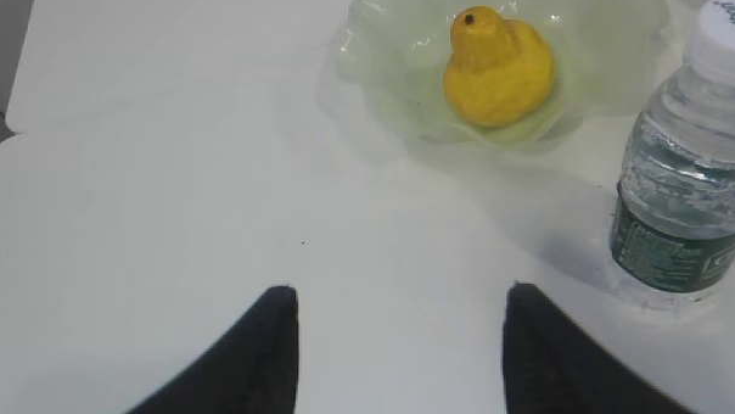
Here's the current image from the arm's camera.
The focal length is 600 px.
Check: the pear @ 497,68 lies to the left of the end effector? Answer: no
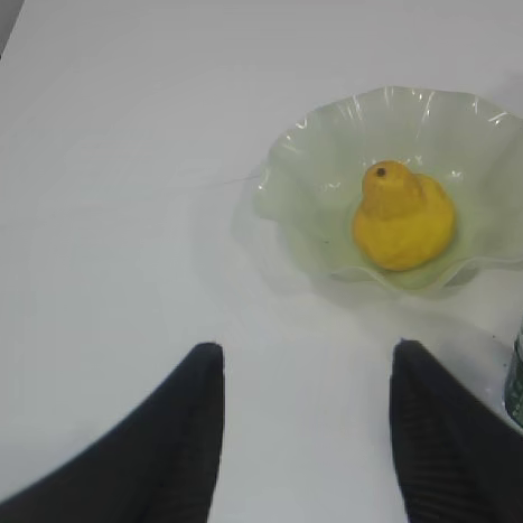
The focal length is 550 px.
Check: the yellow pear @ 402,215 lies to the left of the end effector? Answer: no
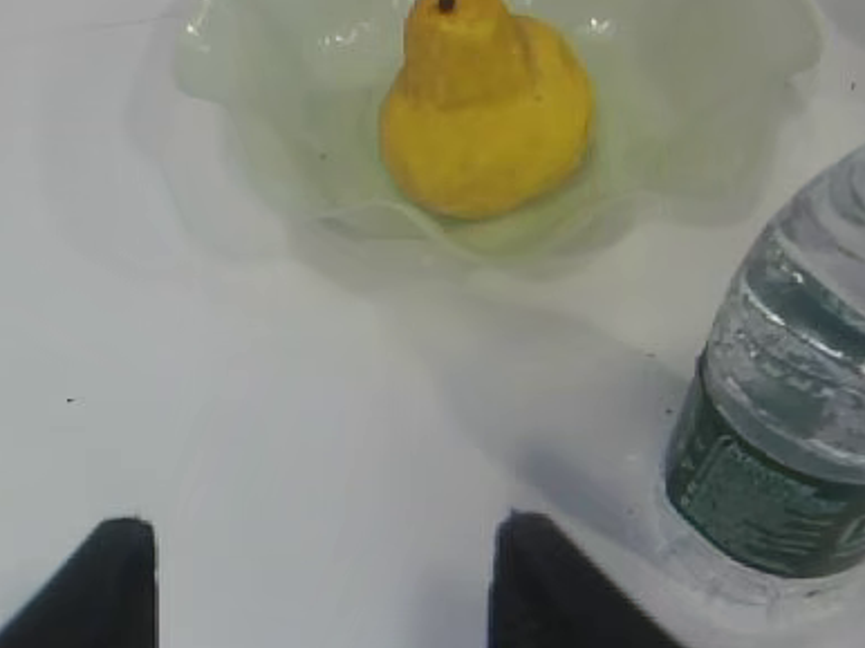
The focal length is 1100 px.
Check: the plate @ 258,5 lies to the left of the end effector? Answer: yes
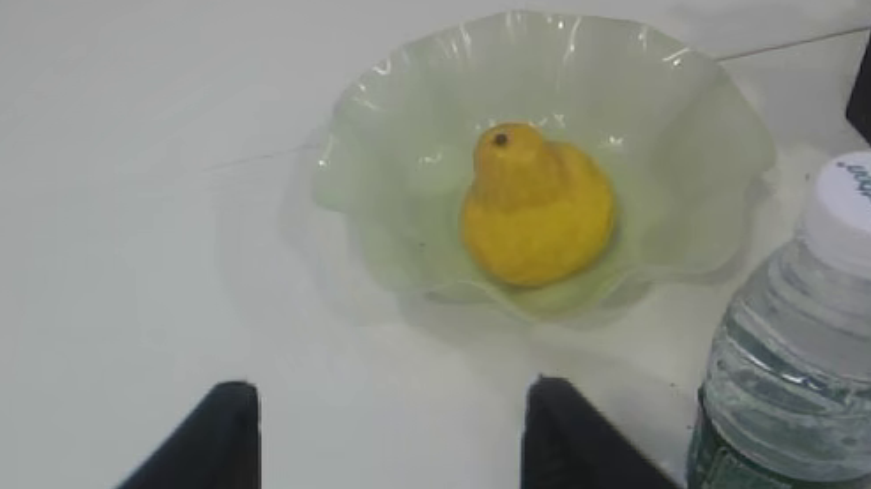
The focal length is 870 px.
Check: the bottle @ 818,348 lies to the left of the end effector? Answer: no
